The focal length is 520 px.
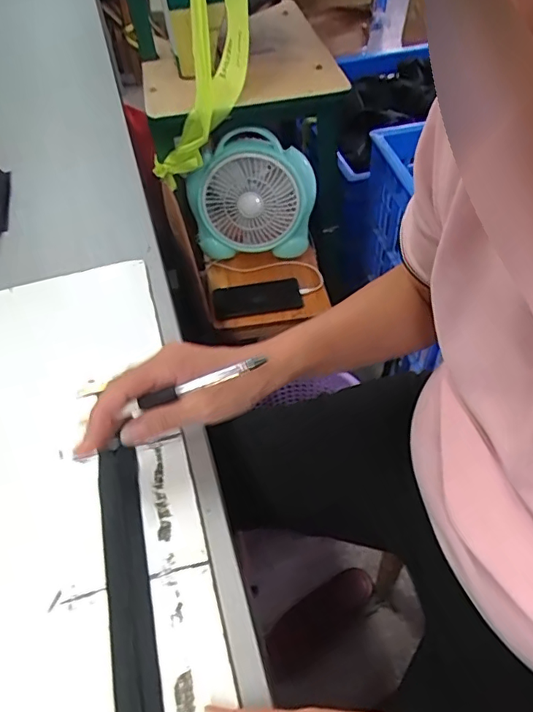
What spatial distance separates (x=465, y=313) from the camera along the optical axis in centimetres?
32.4

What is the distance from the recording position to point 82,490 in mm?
404

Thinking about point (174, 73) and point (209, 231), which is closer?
point (174, 73)

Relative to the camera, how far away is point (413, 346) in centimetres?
48.4

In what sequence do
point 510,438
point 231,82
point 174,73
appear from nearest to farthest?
point 510,438 → point 231,82 → point 174,73

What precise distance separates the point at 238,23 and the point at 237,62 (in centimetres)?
5.6

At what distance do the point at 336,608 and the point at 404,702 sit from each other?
202mm

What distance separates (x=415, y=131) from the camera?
1037mm

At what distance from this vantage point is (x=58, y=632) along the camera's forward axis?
13.90 inches

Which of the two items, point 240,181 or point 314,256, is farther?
point 314,256

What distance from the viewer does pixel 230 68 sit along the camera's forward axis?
836 millimetres

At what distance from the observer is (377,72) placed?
58.63 inches

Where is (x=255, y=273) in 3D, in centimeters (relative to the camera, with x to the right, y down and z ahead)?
(-2.1, -16.6, 103.2)

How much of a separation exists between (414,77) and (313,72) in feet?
2.49

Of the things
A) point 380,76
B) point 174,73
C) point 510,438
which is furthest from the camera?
point 380,76

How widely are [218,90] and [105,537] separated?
0.72m

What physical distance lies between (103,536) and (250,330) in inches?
23.82

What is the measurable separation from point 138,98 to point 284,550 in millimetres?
2356

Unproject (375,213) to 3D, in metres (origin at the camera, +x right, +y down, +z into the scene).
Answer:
(0.234, -0.305, 1.108)

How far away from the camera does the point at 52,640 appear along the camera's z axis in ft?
1.15

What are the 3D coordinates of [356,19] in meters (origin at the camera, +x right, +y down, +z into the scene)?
(0.284, -1.061, 1.629)

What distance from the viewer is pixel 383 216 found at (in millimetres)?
1109
